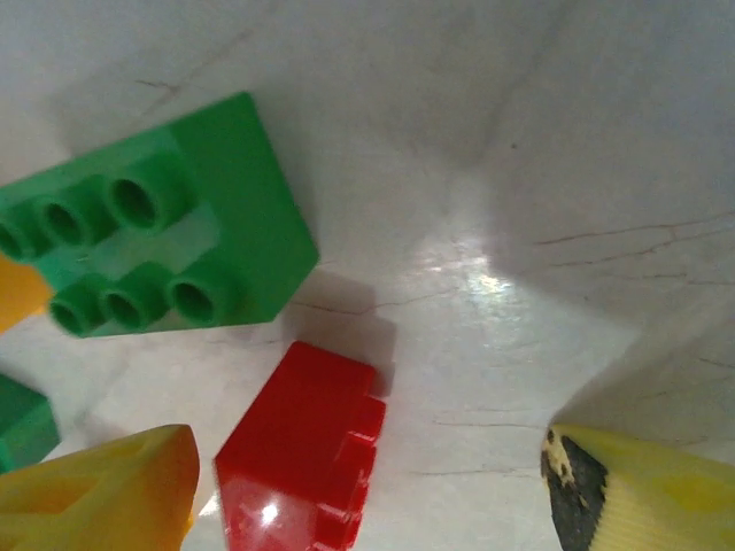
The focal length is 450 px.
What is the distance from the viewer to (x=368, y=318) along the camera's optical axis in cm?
8.8

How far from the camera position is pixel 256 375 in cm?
11.1

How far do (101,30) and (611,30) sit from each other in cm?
7.6

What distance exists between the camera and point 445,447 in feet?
0.336

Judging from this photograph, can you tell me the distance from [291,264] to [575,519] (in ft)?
0.223

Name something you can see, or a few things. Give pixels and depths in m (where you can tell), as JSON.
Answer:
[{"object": "green lego", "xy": [151, 235]}, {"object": "red lego", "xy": [301, 460], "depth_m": 0.078}]

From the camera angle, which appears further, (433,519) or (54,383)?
(54,383)

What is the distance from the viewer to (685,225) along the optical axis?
60 mm

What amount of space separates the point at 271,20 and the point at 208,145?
0.066 feet

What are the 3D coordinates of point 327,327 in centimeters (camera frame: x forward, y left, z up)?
(9.4, 0.7, -1.0)

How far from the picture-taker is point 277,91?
0.069 meters

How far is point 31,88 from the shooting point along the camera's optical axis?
85 mm

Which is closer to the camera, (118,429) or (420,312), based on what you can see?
(420,312)

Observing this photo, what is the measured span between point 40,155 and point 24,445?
12.2 centimetres

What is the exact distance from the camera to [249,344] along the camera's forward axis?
0.346ft

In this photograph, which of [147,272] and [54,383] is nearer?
[147,272]

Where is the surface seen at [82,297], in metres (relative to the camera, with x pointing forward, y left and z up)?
(0.079, 0.050, -0.004)

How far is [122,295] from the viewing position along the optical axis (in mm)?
71
